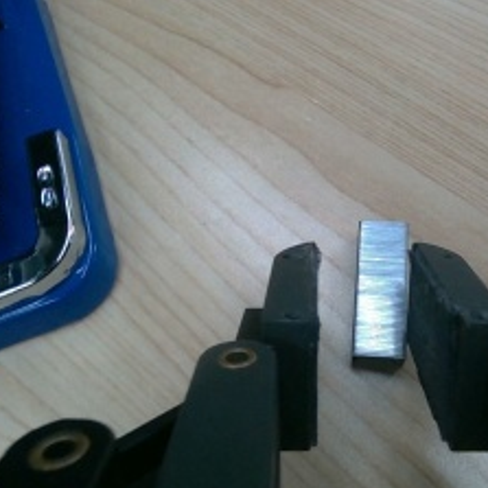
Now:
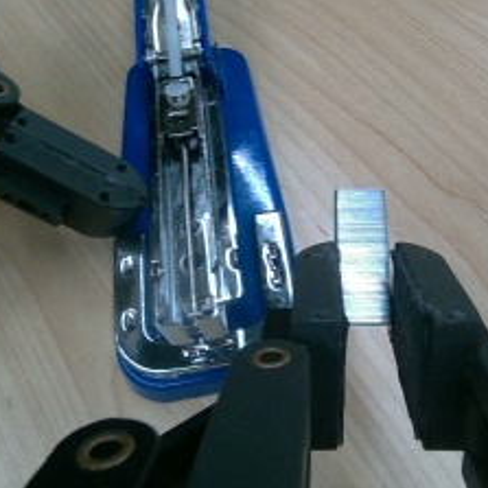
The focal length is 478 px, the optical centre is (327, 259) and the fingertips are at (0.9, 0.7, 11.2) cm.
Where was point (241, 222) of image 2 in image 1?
[3, 144]
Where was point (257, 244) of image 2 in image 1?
[27, 168]
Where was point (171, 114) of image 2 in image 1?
out of view
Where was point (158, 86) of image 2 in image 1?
out of view
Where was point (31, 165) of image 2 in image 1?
out of view
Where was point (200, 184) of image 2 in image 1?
out of view
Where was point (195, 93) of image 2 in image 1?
out of view
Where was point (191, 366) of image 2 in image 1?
out of view
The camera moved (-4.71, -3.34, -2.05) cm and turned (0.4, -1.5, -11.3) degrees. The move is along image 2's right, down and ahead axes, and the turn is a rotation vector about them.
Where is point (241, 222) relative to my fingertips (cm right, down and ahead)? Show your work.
Same point in image 1: (3, 144)
Lens distortion: small
Corrected for the turn = (3, 144) rotated by (-0.4, 1.5, 11.3) degrees = (49, 90)
Parallax in x = 49 - 241 = -192 px
Pixels from centre = 49 - 327 = -278 px
Depth = (focal length · move right - pixels from centre · move ahead) / parallax = (478 · (-4.71) - (-278) · (-2.05)) / (-192) = (-2251.38 - 569.9) / (-192) = -2821.28 / (-192) = 14.7 cm
Right of the camera = (x - centre x) · depth / focal length = (241 - 327) · 14.7 / 478 = -2.6 cm
Down from the camera = (y - centre y) · depth / focal length = (222 - 259) · 14.7 / 478 = -1.1 cm
From the fingertips = (right, down, depth) - fingertips = (-2.6, -1.1, 14.7) - (0.9, 0.7, 11.2) = (-3.5, -1.8, 3.5) cm
Between the fingers? no
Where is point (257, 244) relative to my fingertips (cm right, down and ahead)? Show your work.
Same point in image 1: (27, 168)
Lens distortion: small
Corrected for the turn = (27, 168) rotated by (-0.4, 1.5, 11.3) degrees = (67, 118)
Parallax in x = 67 - 257 = -190 px
Pixels from centre = 67 - 327 = -260 px
Depth = (focal length · move right - pixels from centre · move ahead) / parallax = (478 · (-4.71) - (-260) · (-2.05)) / (-190) = (-2251.38 - 533) / (-190) = -2784.38 / (-190) = 14.7 cm
Right of the camera = (x - centre x) · depth / focal length = (257 - 327) · 14.7 / 478 = -2.2 cm
Down from the camera = (y - centre y) · depth / focal length = (244 - 259) · 14.7 / 478 = -0.5 cm
From the fingertips = (right, down, depth) - fingertips = (-2.2, -0.5, 14.7) - (0.9, 0.7, 11.2) = (-3.1, -1.2, 3.5) cm
Between the fingers? no
